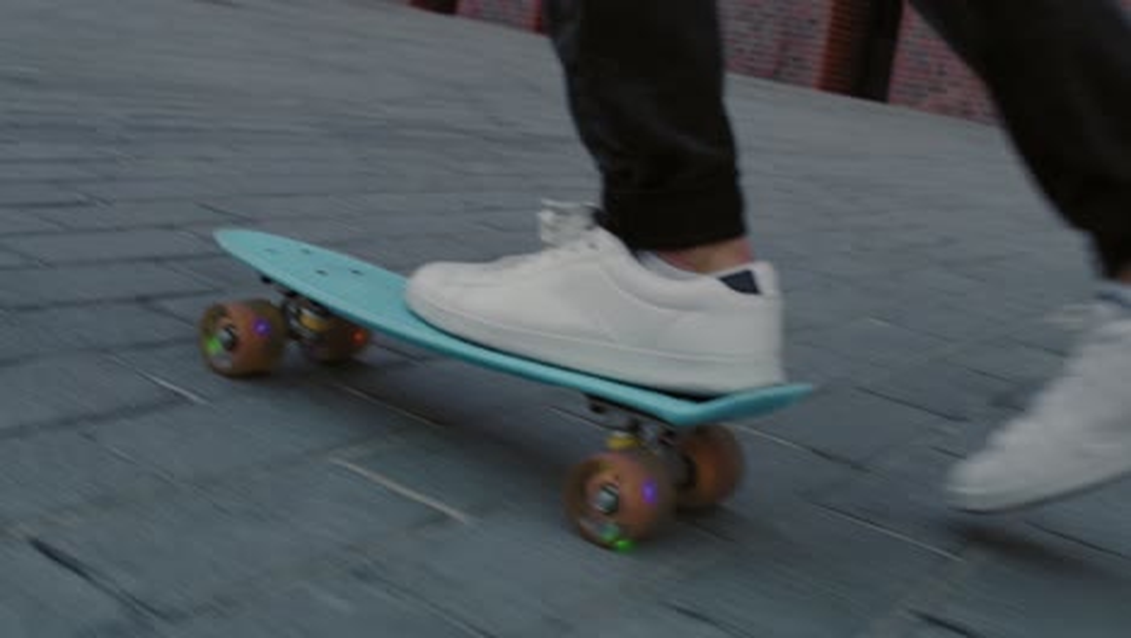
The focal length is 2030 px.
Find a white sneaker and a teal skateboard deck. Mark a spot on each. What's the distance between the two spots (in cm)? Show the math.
White sneaker: at (612, 310), depth ≈ 147.3 cm
Teal skateboard deck: at (399, 322), depth ≈ 156.3 cm
Offset in the image plane ≈ 16.2 cm
Depth offset = 156.3 - 147.3 = 9.0 cm
Distance = √(offset in the image plane² + depth offset²) = √(16.2² + 9.0²) = 18.5 cm
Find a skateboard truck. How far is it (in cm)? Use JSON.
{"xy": [641, 436], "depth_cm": 146.2}
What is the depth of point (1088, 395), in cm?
142.7
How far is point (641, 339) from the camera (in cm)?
145.9
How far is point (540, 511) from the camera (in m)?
1.46
